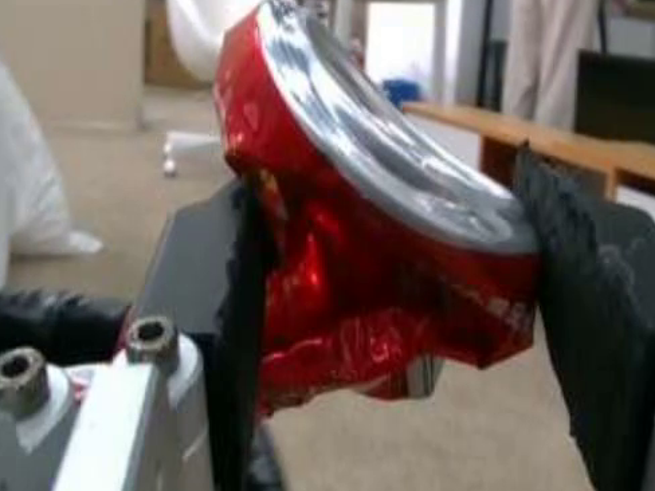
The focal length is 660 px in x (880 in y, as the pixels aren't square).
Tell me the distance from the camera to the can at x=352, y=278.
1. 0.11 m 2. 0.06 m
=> 1. 0.11 m
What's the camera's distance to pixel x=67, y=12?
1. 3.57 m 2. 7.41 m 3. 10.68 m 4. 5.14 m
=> 1. 3.57 m
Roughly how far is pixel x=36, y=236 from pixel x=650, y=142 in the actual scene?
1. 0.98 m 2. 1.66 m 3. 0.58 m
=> 2. 1.66 m
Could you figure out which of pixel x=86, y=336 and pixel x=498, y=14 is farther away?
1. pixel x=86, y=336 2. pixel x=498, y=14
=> 2. pixel x=498, y=14
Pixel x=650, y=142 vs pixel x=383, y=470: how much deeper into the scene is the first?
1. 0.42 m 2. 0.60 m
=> 2. 0.60 m
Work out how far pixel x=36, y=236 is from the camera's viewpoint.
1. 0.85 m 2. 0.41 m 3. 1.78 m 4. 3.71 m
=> 3. 1.78 m
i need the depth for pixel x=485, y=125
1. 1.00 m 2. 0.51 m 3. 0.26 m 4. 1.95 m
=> 4. 1.95 m
